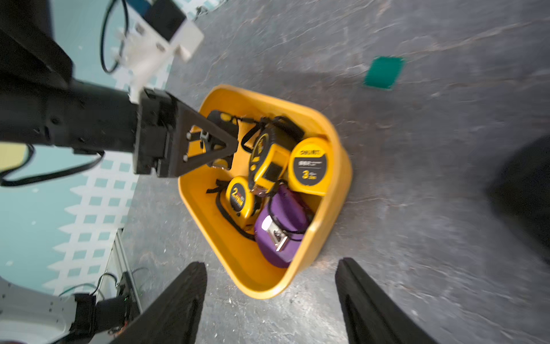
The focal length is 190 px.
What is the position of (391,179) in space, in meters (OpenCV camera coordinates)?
(0.108, 0.010, 0.171)

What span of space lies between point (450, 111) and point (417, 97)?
0.03m

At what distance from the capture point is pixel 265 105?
22.0 centimetres

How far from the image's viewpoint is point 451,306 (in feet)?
0.44

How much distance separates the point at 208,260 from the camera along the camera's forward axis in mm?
323

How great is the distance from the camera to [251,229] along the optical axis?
26.0 cm

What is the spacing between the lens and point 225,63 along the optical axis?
1.347ft

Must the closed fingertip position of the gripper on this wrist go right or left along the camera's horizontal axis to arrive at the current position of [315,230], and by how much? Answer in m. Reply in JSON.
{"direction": "right", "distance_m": 0.032}

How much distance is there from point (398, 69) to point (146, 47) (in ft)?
0.82

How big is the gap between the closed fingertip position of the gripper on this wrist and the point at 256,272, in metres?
0.11

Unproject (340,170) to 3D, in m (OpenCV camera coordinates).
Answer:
(0.051, 0.003, 0.140)

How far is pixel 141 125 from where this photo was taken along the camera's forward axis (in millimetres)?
167

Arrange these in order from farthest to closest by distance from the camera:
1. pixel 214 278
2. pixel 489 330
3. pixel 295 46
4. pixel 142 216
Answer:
pixel 142 216
pixel 214 278
pixel 295 46
pixel 489 330

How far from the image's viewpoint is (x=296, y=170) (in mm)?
208

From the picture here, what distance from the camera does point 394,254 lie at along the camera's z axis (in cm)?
16.0

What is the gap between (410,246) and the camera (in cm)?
15.4

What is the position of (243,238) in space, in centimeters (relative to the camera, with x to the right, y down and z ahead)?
(-3.4, 8.4, 24.3)

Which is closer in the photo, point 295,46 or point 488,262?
point 488,262

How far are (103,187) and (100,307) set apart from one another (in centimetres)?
35.4

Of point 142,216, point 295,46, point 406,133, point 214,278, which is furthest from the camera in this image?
point 142,216

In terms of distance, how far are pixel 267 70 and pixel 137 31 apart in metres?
0.18

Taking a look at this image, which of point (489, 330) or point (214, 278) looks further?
point (214, 278)

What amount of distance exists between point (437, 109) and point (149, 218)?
61.9 cm

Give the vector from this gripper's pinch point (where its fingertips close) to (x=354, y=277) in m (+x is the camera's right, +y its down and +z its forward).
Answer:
(0.033, -0.010, -0.019)

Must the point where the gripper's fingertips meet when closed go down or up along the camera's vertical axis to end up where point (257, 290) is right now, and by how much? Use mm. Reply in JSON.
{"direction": "down", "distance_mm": 49}

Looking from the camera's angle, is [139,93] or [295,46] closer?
[139,93]

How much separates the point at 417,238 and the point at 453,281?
0.101ft
